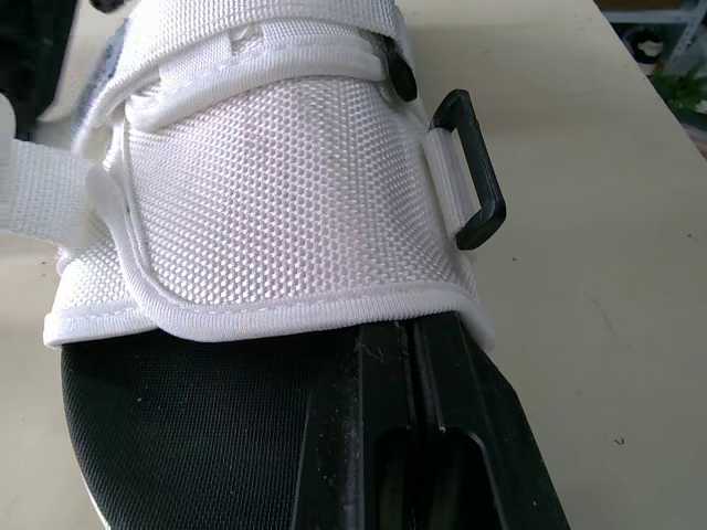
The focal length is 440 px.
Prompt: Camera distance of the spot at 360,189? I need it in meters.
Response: 0.082

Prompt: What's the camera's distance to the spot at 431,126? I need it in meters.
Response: 0.106

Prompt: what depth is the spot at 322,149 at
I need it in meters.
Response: 0.083

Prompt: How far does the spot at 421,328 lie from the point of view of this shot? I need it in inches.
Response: 2.8

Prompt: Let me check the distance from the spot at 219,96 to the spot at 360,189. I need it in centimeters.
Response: 3.6

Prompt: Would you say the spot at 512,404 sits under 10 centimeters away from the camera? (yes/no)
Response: yes

